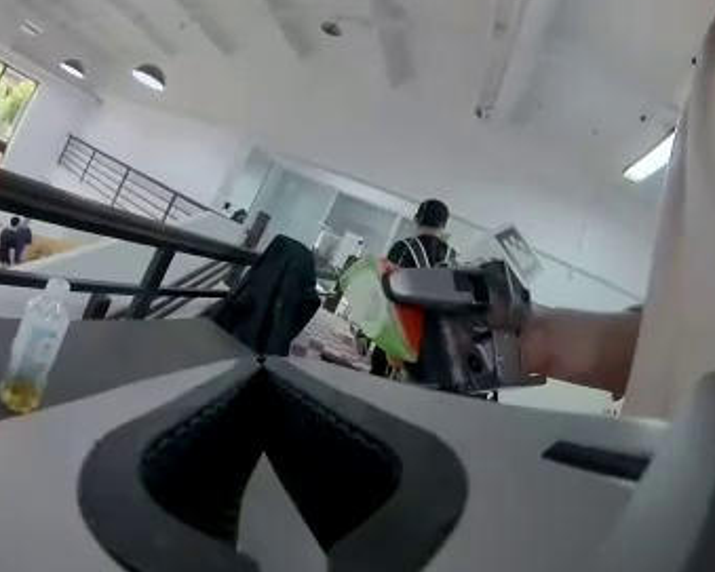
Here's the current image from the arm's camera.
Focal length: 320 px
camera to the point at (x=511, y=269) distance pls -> 0.302 m.
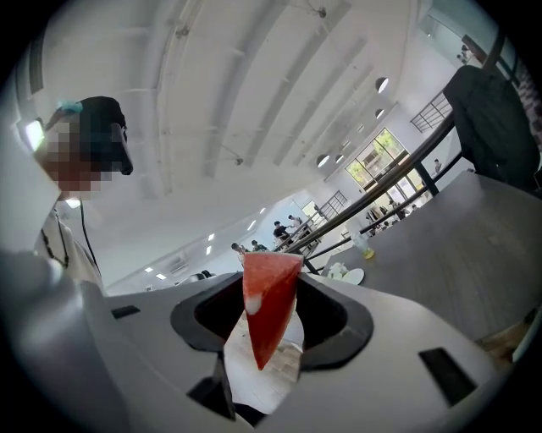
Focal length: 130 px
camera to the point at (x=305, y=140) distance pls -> 4.758 m.
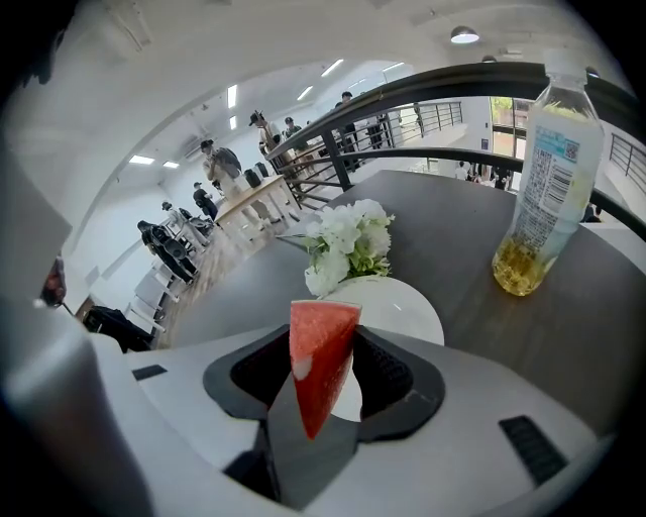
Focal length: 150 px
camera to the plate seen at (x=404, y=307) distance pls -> 0.147 m.
